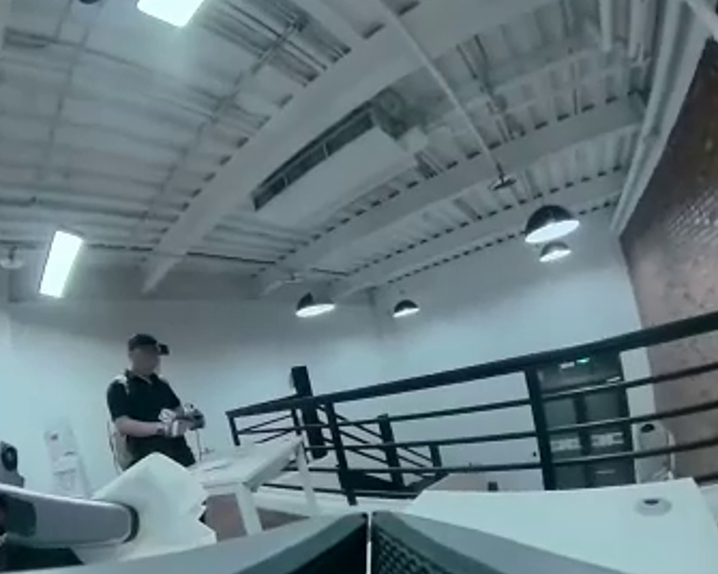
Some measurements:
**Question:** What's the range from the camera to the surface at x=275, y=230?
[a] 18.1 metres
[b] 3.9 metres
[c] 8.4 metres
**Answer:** b

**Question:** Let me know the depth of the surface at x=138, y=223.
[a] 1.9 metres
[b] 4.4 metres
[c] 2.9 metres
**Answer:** c

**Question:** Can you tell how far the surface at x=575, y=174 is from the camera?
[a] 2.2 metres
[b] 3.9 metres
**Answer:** b

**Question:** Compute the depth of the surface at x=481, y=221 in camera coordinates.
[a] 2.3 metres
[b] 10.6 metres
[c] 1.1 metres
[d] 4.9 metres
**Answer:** d

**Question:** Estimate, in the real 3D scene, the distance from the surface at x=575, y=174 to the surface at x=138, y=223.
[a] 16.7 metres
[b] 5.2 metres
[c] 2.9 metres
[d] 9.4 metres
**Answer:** b

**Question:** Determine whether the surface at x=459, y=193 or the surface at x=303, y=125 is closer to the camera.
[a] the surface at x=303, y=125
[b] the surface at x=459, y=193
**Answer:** a

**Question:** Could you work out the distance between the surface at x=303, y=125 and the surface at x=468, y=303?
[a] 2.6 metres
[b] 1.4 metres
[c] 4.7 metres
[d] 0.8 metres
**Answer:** c

